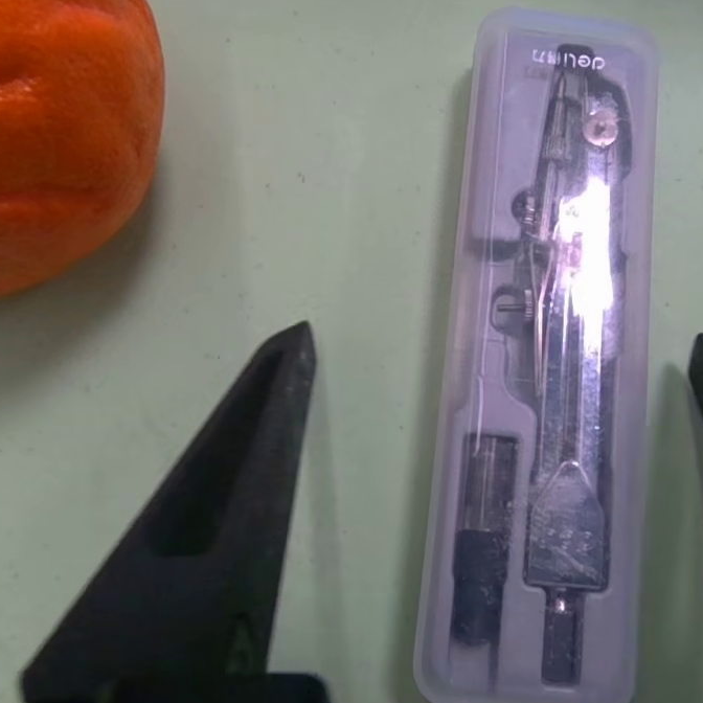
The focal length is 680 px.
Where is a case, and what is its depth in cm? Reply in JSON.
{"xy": [525, 632], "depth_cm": 11.0}
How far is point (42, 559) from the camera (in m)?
0.122
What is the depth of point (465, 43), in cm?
14.5
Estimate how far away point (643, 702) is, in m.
0.122
